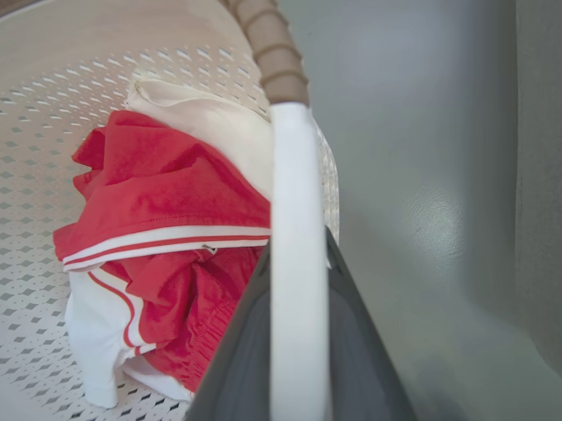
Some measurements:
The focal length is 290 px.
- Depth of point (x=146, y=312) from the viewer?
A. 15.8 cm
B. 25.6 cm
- A
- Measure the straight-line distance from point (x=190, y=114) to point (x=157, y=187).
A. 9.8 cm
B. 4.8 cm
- B
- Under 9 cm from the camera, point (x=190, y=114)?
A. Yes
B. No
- B
